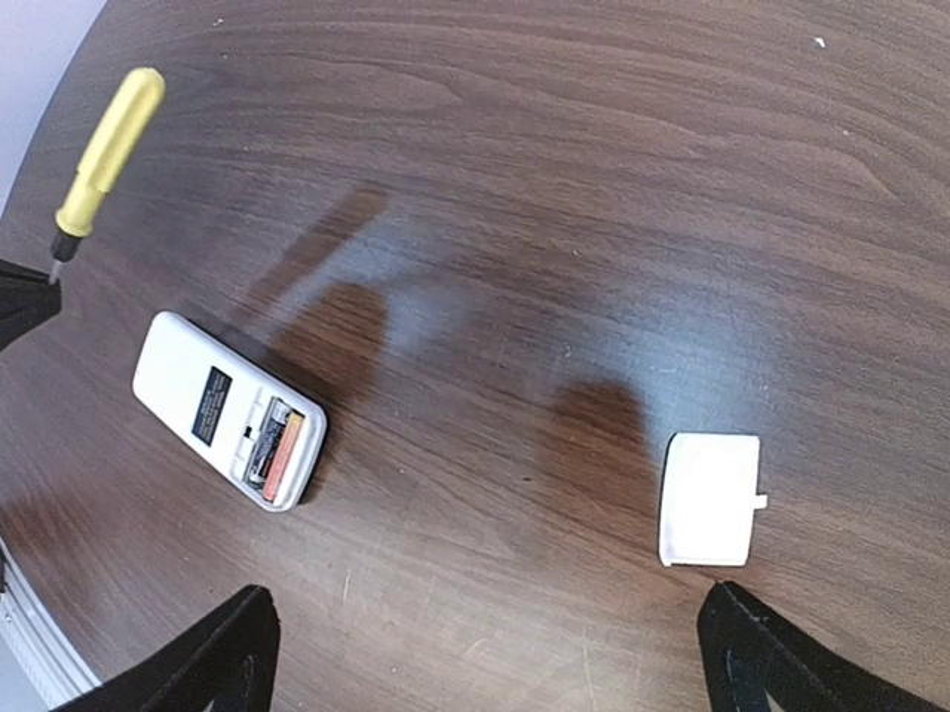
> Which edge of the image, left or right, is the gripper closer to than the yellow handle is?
right
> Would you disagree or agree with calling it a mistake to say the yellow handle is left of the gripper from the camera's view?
disagree
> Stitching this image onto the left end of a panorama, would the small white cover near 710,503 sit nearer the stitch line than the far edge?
yes
